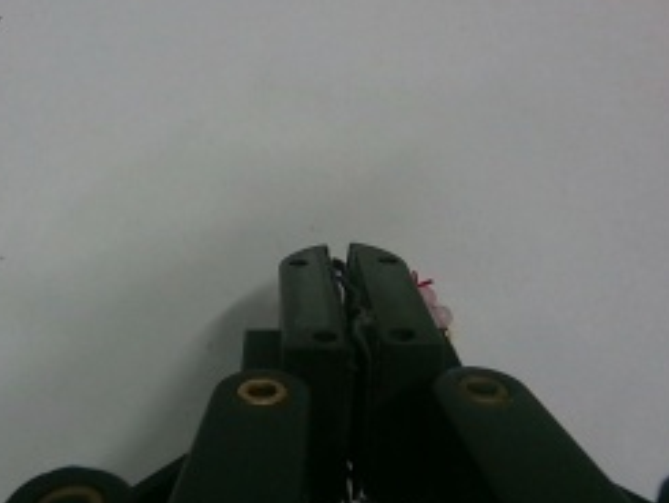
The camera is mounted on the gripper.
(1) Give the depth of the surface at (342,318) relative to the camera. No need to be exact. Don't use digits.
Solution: eight centimetres
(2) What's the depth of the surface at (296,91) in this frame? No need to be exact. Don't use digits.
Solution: fourteen centimetres
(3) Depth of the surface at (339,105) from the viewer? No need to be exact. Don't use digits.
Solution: fourteen centimetres
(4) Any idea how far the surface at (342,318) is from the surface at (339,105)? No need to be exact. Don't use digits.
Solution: seven centimetres
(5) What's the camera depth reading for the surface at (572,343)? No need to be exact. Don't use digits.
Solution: twelve centimetres
